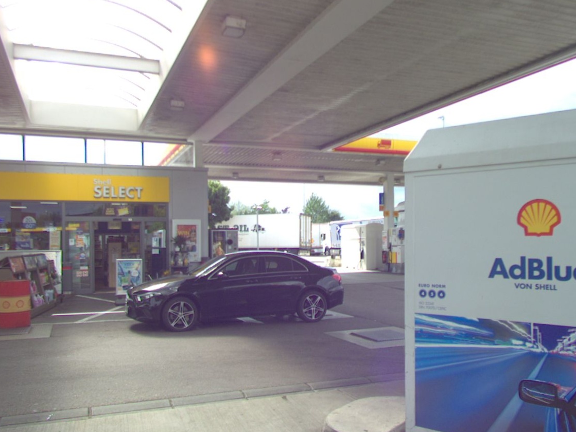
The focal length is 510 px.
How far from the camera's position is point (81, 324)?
10.4 meters

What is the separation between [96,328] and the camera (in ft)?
32.5

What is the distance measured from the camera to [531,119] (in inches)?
130

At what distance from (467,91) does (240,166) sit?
19.9 metres

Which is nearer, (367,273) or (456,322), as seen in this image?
(456,322)

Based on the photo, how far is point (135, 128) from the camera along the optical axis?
1599 centimetres

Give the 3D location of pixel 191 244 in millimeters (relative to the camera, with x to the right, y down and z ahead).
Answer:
(-3222, 942, 16957)

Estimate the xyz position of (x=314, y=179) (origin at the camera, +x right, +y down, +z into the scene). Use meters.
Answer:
(1.50, -1.98, 29.06)

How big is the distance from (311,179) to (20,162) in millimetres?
16695

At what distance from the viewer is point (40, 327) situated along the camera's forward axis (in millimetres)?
9813

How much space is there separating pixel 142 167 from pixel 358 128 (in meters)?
7.03

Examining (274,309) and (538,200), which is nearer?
(538,200)

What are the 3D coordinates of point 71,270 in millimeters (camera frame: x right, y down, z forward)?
(-6433, 1569, 15053)

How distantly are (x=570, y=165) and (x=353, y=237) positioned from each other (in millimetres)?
25492

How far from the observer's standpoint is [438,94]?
358 centimetres

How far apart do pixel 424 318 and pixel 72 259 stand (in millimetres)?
11066

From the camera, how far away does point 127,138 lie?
1691 centimetres

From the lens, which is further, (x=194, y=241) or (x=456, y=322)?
(x=194, y=241)

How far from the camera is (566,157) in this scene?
3.14 m

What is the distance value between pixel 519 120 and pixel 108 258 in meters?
16.7

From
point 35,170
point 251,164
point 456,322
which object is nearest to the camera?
point 456,322

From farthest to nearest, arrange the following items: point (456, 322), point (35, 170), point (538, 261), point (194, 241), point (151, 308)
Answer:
1. point (194, 241)
2. point (35, 170)
3. point (456, 322)
4. point (151, 308)
5. point (538, 261)

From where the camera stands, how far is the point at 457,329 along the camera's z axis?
9317 mm
